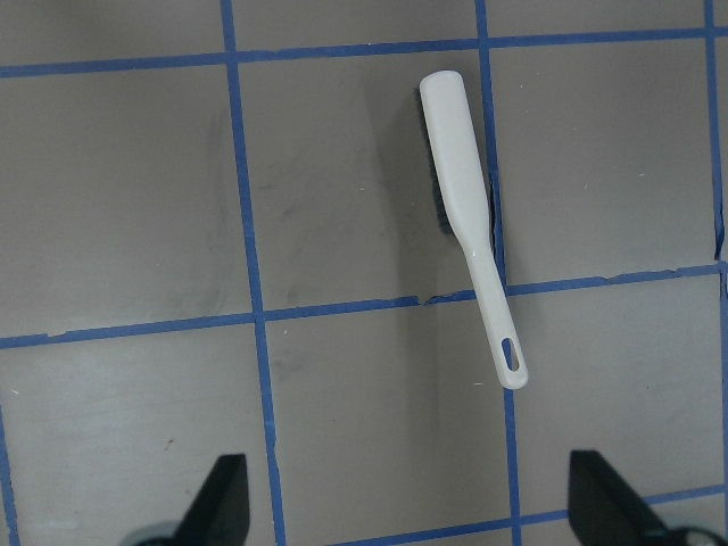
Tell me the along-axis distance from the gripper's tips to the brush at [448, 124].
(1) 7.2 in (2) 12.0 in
(2) 12.0 in
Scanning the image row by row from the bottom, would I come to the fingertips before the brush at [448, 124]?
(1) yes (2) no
(1) yes
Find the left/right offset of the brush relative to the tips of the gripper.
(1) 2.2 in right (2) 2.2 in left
(1) 2.2 in right
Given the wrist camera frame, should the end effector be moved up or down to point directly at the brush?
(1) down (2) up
(2) up
